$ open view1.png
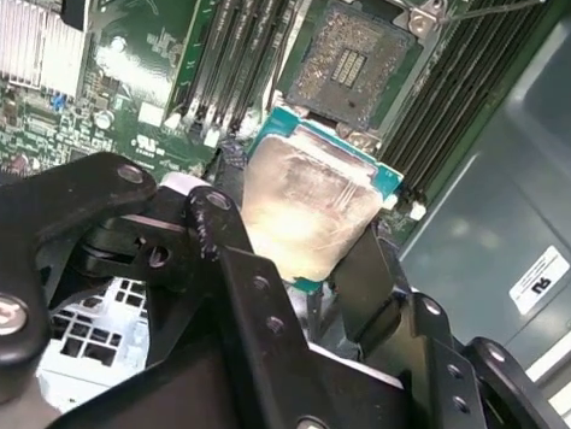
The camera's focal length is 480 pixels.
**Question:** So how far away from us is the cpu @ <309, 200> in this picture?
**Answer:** 14 centimeters

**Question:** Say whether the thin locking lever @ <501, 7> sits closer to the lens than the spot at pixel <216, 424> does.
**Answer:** no

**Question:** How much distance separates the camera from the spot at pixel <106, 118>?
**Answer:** 28 centimeters

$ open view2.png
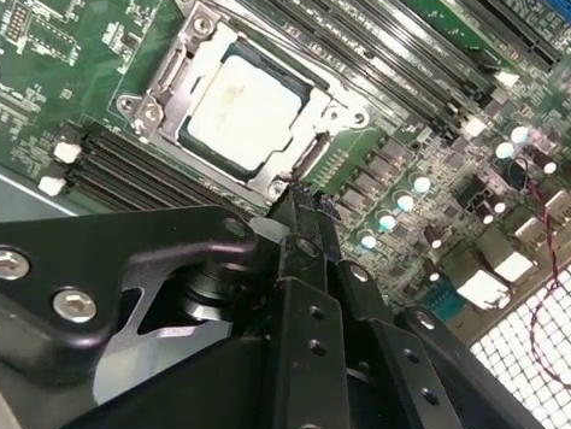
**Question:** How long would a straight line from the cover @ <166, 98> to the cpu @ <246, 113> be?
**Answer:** 4 centimeters

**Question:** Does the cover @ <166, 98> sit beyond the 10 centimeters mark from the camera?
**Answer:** yes

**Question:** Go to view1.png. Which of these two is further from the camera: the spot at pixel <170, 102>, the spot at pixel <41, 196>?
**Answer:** the spot at pixel <170, 102>

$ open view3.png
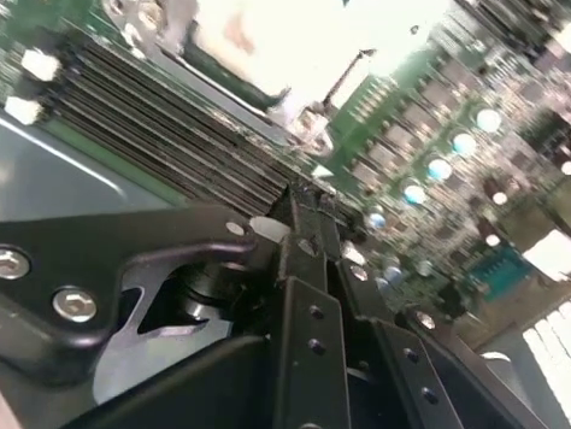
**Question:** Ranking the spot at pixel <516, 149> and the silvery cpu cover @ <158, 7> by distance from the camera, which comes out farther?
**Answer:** the spot at pixel <516, 149>

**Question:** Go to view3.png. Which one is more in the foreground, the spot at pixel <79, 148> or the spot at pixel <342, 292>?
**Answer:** the spot at pixel <342, 292>

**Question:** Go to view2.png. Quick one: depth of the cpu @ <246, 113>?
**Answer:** 22 centimeters

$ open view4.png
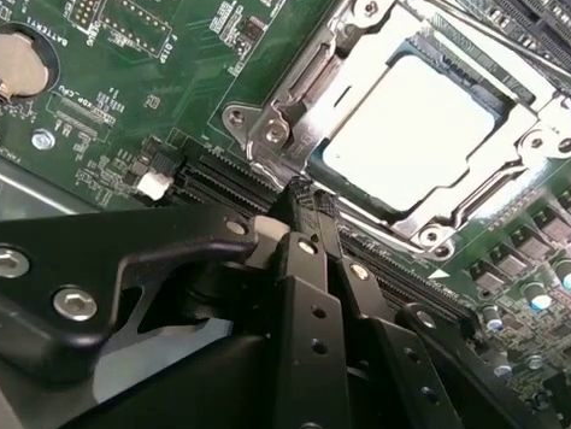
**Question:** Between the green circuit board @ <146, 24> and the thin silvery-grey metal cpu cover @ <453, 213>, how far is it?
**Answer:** 12 centimeters

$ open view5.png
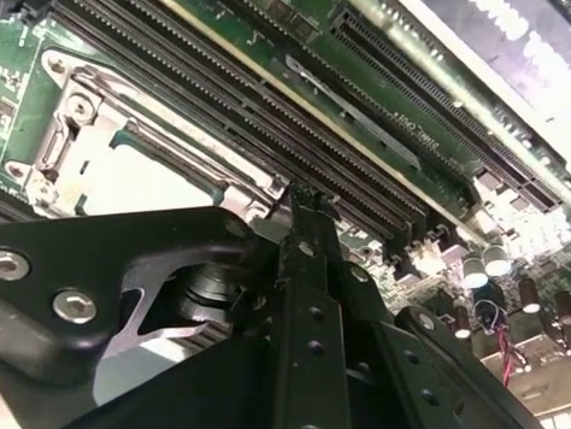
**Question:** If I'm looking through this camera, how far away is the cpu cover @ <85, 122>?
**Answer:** 16 centimeters

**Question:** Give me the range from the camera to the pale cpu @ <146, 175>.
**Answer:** 16 centimeters

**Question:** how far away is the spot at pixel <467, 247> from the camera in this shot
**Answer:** 15 centimeters

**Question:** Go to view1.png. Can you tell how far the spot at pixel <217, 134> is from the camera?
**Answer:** 27 centimeters

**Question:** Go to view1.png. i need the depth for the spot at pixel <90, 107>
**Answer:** 28 centimeters

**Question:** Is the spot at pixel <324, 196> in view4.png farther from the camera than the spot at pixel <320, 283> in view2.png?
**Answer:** yes

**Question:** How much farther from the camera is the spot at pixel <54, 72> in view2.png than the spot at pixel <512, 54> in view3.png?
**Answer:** 3 centimeters

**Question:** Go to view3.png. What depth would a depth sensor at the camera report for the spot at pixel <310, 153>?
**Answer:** 21 centimeters

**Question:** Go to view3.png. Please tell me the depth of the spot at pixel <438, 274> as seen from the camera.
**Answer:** 24 centimeters

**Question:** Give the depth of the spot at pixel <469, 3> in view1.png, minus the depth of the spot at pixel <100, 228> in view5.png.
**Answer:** 17 centimeters

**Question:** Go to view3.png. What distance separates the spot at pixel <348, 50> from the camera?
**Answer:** 18 centimeters

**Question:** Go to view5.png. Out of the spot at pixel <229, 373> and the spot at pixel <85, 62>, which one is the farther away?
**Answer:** the spot at pixel <85, 62>

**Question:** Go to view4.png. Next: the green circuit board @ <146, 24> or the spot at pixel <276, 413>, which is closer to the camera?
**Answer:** the spot at pixel <276, 413>

